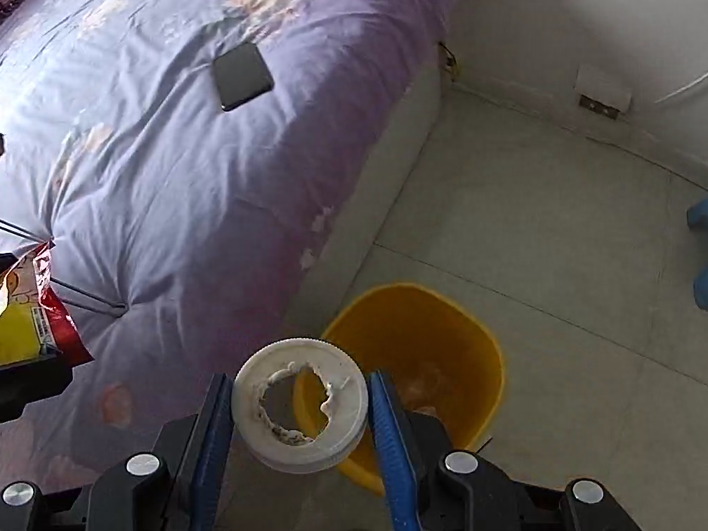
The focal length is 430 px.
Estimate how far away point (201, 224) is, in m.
0.454
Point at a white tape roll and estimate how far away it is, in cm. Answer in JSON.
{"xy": [284, 449], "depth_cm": 11.3}
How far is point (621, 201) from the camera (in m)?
0.822
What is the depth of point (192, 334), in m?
0.438
